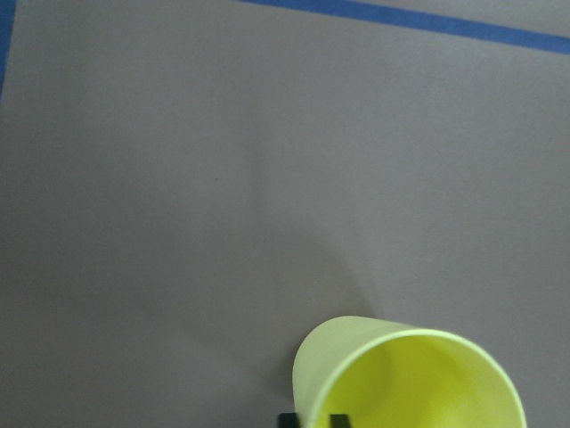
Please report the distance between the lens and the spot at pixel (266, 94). 22 centimeters.
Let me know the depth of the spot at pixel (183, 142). 21 centimeters.
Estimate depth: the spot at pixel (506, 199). 23 centimeters.
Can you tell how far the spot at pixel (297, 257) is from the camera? 21 centimeters.
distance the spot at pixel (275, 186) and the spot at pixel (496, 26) 16 centimeters.
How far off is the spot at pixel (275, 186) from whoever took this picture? 21 centimeters.
